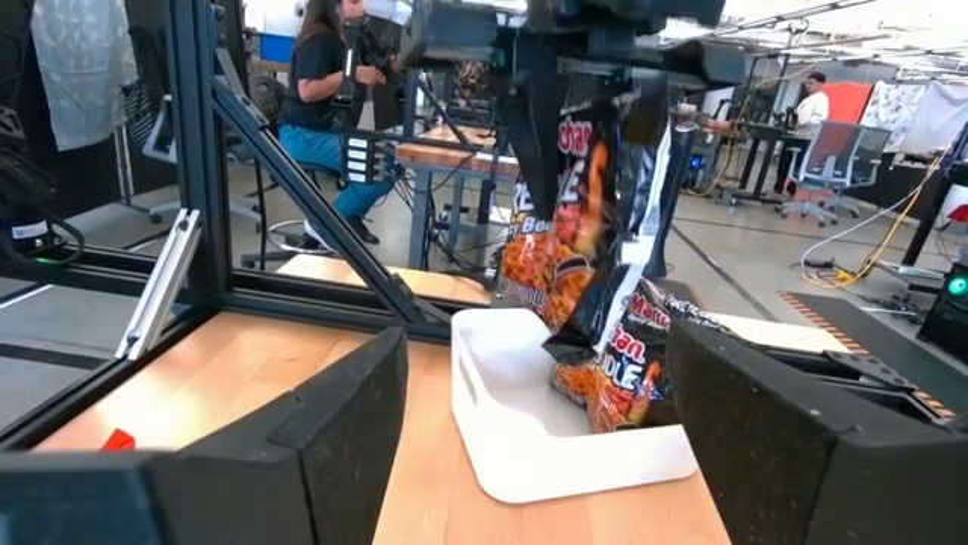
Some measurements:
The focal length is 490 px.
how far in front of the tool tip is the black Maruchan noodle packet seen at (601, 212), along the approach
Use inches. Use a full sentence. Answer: The forward distance from the fingertips along the gripper's axis to the black Maruchan noodle packet seen at (601, 212) is 5.7 inches.
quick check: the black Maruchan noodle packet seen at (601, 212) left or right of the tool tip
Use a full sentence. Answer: The black Maruchan noodle packet seen at (601, 212) lies to the gripper's right.
